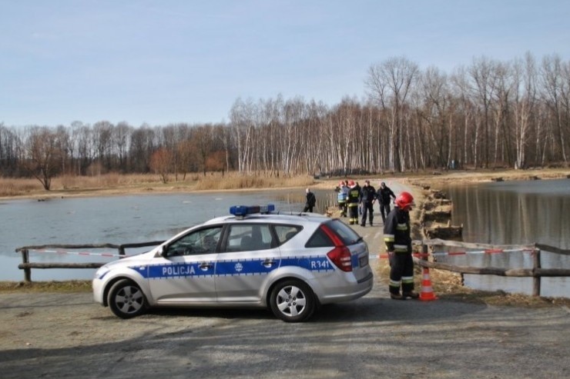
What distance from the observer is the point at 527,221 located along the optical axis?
95.7ft

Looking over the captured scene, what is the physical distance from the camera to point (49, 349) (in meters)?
7.87

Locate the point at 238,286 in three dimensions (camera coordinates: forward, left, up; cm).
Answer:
(884, 70, -146)

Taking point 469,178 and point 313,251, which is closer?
point 313,251

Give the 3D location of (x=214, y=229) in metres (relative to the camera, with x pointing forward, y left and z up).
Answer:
(9.21, 1.10, -0.63)

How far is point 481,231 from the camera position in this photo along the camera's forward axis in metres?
26.6

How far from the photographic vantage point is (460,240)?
24.0m

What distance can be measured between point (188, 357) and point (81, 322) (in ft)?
10.7

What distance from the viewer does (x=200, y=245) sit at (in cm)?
921

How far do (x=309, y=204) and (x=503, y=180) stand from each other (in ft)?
156

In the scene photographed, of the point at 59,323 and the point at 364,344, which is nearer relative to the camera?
the point at 364,344

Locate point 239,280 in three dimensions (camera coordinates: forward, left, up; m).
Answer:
(8.82, 0.68, -1.37)

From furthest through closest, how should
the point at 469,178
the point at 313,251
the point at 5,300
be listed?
the point at 469,178
the point at 5,300
the point at 313,251

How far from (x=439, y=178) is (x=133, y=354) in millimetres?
67565

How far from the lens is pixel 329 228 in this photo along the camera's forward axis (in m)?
8.81

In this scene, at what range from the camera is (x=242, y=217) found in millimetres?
9235

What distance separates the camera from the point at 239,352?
7.16 meters

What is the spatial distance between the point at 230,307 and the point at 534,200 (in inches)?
1378

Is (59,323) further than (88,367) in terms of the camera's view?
Yes

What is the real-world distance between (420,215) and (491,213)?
680 centimetres

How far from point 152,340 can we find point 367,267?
3.48m

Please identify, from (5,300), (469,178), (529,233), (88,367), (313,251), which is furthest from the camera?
(469,178)

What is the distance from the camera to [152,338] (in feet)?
26.5
